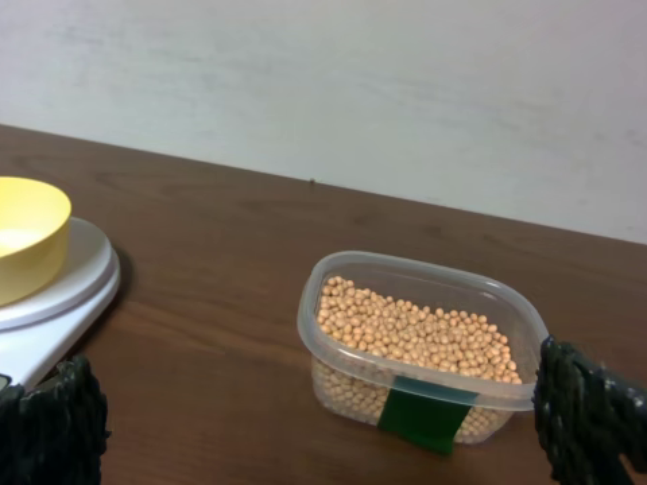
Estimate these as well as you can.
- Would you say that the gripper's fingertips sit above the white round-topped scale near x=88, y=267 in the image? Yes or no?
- no
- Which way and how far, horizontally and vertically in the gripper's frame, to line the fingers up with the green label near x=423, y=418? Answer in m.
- right by 0.070 m / down by 0.136 m
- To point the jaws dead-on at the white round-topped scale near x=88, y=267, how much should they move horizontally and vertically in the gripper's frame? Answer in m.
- left by 0.168 m / down by 0.085 m
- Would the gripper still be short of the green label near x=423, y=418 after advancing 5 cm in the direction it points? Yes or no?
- yes
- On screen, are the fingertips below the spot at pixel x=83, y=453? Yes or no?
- no
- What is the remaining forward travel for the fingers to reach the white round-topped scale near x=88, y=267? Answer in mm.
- 220 mm
